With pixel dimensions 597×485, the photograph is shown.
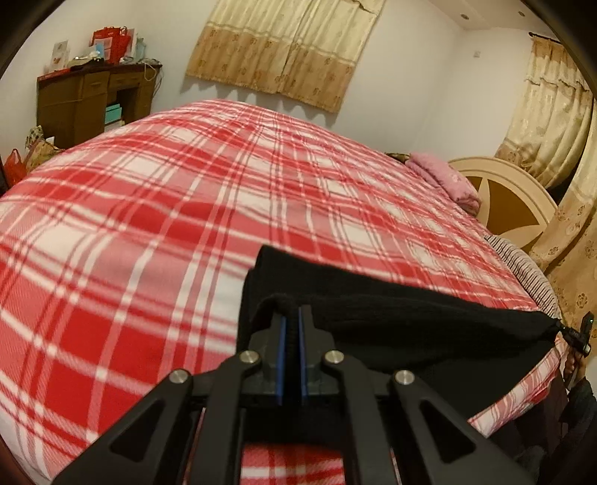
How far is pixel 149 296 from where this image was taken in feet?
0.440

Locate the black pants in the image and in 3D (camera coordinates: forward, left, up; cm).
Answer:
(392,321), at (13.9, -6.8, -4.5)

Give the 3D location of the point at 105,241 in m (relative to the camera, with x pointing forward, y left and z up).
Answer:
(0.138, 0.150, 0.010)

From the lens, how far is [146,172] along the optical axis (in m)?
0.234

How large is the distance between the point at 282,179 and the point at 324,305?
1.000ft

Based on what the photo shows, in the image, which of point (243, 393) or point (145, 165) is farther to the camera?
point (145, 165)

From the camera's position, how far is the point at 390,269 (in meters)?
0.304

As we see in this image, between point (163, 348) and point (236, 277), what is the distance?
8.5cm

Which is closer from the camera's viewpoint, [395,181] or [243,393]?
[243,393]

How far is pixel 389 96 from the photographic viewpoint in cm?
180.7

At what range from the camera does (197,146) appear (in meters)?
0.355

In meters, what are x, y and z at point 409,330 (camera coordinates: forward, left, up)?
(0.140, -0.083, -0.054)

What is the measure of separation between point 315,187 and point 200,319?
34.7 cm

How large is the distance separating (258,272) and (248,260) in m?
0.025

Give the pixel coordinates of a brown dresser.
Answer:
(93,101)

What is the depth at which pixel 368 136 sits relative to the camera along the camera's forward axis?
2.124m

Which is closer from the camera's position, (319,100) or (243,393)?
(243,393)

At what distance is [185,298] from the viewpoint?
0.485 feet

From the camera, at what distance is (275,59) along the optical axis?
1.501m
